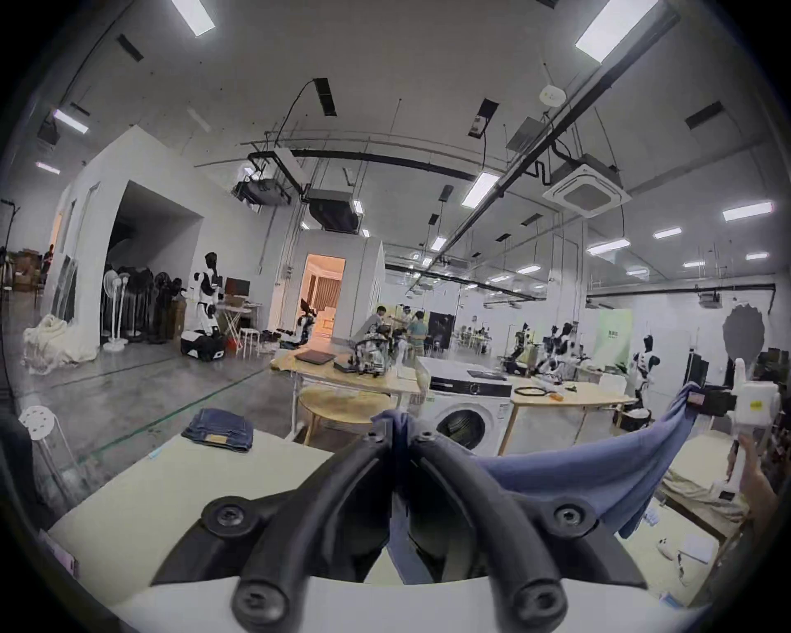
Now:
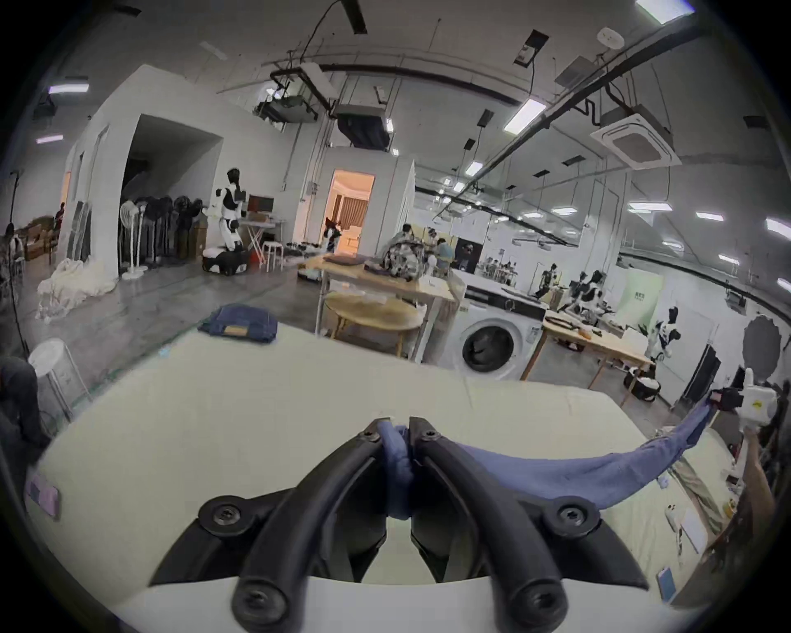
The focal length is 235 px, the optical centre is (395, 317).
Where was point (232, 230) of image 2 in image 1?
[210, 315]
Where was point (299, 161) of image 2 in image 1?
[274, 245]
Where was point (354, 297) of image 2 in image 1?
[327, 392]
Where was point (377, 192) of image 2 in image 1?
[349, 274]
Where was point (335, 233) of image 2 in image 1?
[308, 321]
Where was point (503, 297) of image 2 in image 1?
[467, 382]
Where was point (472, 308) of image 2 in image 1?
[438, 397]
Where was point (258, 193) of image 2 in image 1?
[235, 275]
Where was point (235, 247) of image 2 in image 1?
[213, 332]
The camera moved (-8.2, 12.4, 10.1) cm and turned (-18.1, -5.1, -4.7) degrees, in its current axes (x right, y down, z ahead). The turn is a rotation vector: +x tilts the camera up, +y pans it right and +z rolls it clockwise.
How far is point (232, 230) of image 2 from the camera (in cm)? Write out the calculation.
In image 1: (210, 315)
Lens distortion: too large to triangulate
Estimated depth ≈ 274.0 cm
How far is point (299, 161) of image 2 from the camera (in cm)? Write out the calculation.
In image 1: (274, 245)
Lens distortion: too large to triangulate
Estimated depth ≈ 464.3 cm
